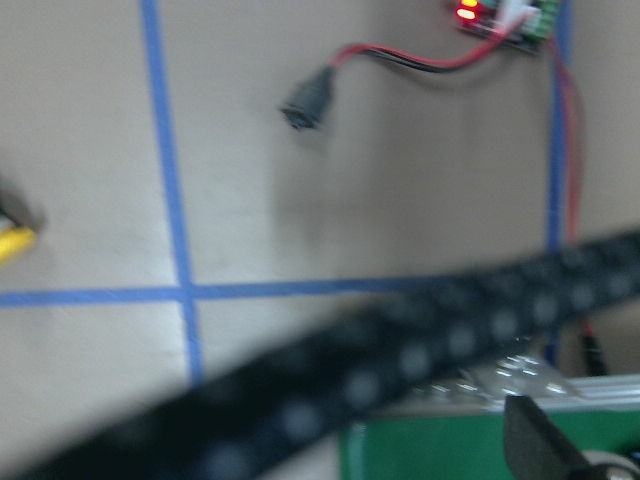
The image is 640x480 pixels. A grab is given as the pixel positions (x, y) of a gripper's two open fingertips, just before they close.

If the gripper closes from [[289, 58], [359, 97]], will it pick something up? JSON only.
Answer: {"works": false, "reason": "slips"}

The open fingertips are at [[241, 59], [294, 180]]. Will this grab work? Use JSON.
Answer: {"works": false, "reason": "slips"}

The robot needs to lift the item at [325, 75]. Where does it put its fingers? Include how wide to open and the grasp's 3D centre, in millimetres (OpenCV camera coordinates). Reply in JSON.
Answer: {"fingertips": [[285, 75], [342, 124]], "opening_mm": 43, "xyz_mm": [-5, -83, 272]}

